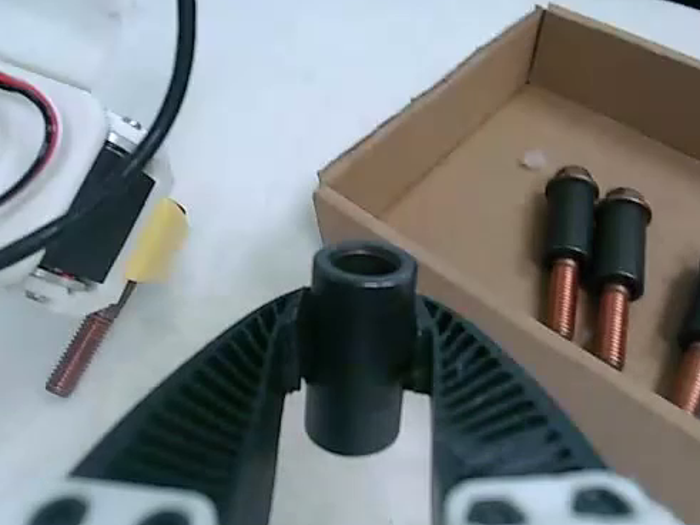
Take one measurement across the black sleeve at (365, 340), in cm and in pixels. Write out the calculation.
True span ≈ 4.1 cm
Edge pixels: (362, 241), (369, 453)
Span in the image = √((369 - 362)² + (453 - 241)²) = 212 px
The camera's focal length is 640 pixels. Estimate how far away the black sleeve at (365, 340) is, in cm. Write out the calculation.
Distance = focal length · true span / span in the image = 640 · 4.1 / 212 = 12.4 cm
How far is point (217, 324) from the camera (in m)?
0.25
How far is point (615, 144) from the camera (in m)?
0.31
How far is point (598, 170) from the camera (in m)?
0.30
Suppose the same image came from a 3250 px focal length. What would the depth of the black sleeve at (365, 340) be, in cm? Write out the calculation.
Distance = focal length · true span / span in the image = 3250 · 4.1 / 212 = 62.9 cm
